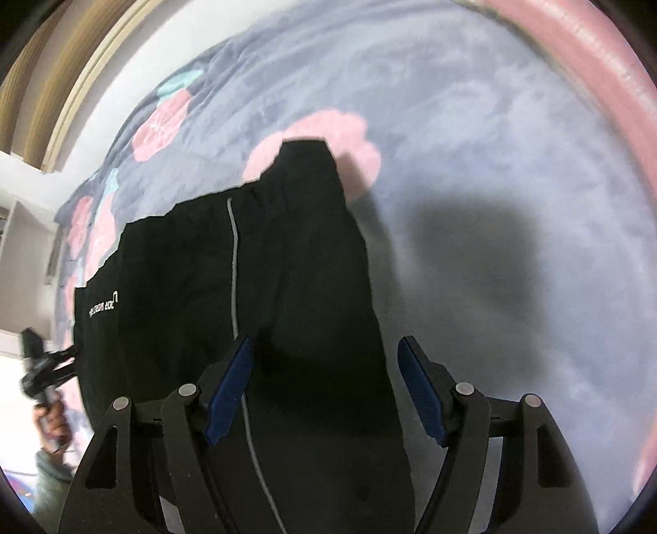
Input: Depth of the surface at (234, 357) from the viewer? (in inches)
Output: Around 3.7 in.
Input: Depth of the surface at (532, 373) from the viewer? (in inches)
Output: Around 4.3 in.
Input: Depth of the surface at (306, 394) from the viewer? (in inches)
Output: Around 4.6 in.
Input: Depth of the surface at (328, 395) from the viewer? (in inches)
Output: Around 4.5 in.
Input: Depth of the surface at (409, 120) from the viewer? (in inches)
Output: Around 7.0 in.
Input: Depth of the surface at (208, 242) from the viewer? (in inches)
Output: Around 6.5 in.
